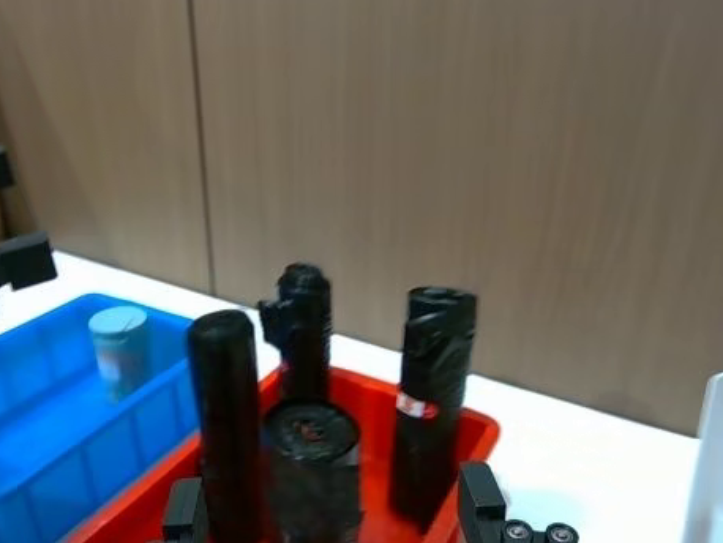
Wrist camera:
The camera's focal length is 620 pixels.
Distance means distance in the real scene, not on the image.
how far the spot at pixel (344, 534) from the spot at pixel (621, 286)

36.1 centimeters or so.

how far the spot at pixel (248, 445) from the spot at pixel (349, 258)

30.5 centimeters or so.

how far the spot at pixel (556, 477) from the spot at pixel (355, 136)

34.7 centimeters or so.

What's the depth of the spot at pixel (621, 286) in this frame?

Around 53.2 centimeters.

